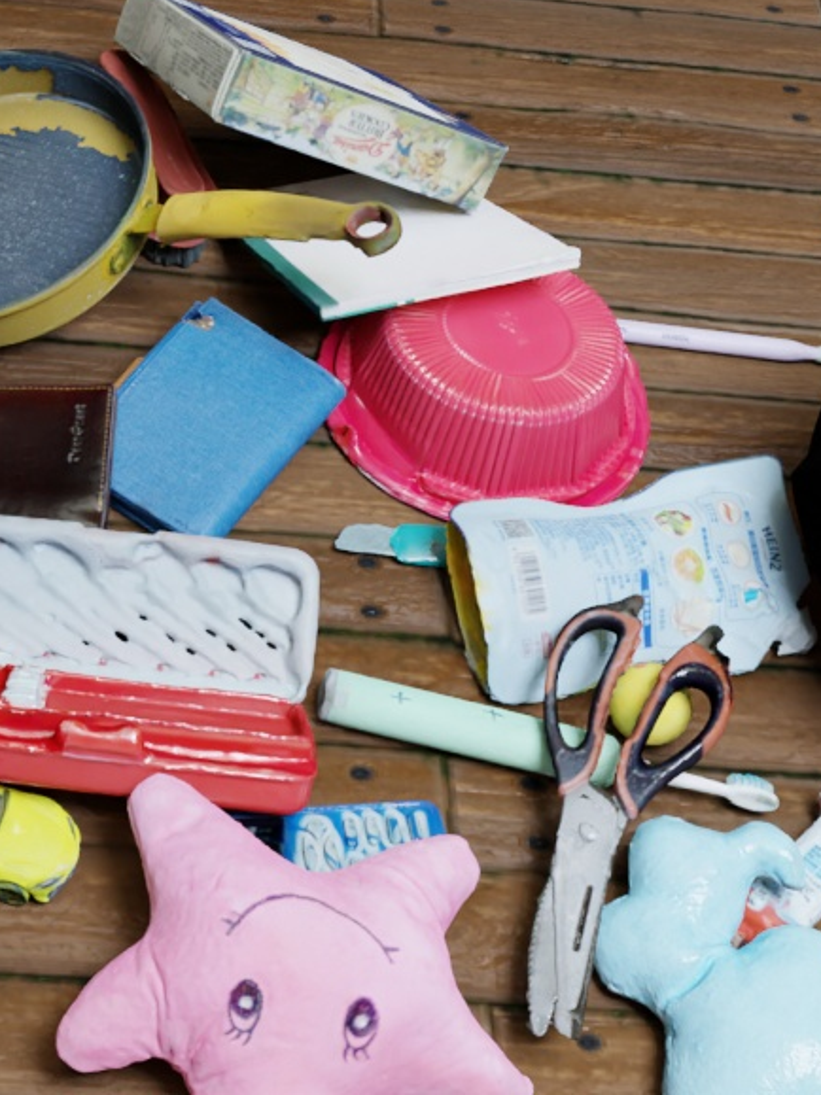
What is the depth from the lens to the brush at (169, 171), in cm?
104.8
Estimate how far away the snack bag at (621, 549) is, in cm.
89.2
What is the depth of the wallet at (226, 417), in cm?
93.3
